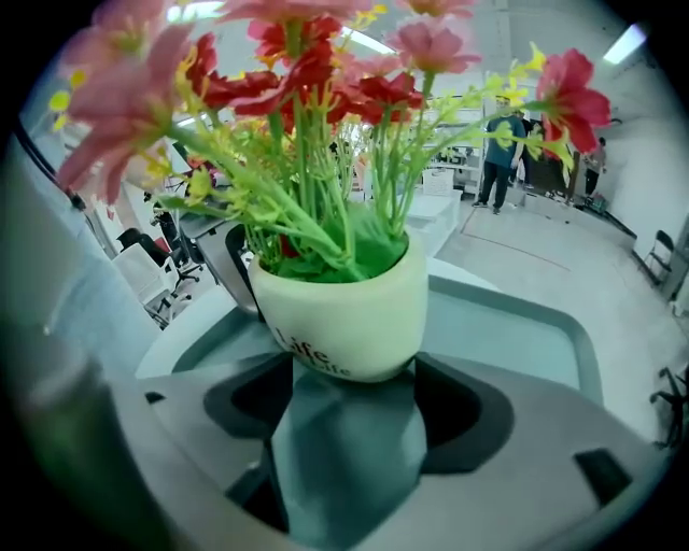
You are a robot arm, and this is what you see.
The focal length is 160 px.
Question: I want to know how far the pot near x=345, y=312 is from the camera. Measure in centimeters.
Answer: Looking through the camera, the pot near x=345, y=312 is about 6.1 cm away.

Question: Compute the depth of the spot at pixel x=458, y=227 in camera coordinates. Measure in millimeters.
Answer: The spot at pixel x=458, y=227 lies at roughly 1722 mm from the camera.

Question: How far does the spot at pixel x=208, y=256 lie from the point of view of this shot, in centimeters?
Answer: The distance from the camera to the spot at pixel x=208, y=256 is 11.8 cm.

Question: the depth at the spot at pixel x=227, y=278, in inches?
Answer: Looking through the camera, the spot at pixel x=227, y=278 is about 4.7 in away.

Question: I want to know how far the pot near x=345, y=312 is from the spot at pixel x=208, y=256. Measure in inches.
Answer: Between the pot near x=345, y=312 and the spot at pixel x=208, y=256, the distance is 5.5 in.

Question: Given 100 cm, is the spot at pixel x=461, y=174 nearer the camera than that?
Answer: nope

